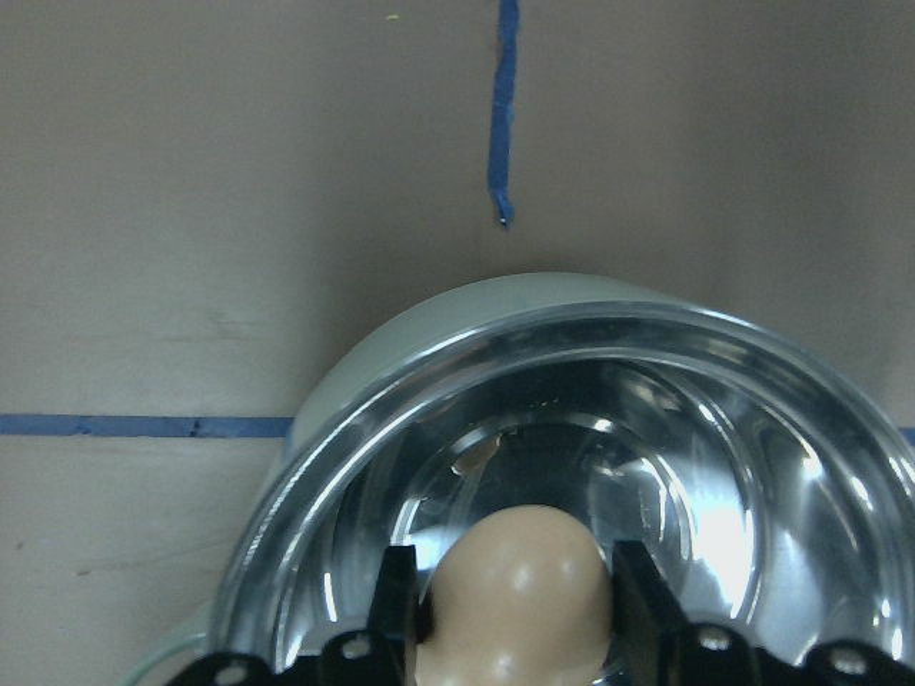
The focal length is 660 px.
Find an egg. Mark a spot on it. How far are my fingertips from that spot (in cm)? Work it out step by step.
Where the fingertips would meet: at (512, 583), depth ≈ 16.0 cm
Egg: at (519, 599), depth ≈ 13.8 cm
Forward = object depth − fingertip depth = 13.8 − 16.0 = -2.2 cm
Right of the fingertips ≈ 0.0 cm
Down from the fingertips ≈ -0.5 cm
Straight-line distance = √(forward² + right² + down²) = √((-2.2)² + 0.0² + (-0.5)²) = 2.3 cm
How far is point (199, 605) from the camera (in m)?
0.329
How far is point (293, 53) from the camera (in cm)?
30.2
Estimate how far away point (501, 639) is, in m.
0.137
